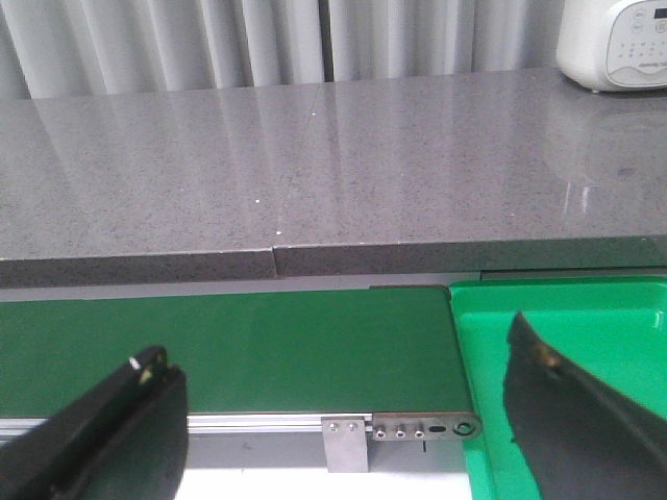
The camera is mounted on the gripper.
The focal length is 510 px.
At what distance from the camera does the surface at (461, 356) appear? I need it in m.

The depth is 0.439 meters.

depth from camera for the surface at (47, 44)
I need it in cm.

109.3 centimeters, roughly.

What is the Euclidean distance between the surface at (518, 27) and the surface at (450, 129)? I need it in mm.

About 364 millimeters.

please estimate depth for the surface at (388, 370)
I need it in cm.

The depth is 43.0 centimeters.

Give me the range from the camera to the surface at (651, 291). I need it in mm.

The surface at (651, 291) sits about 550 millimeters away.

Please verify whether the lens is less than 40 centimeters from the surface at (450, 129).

no

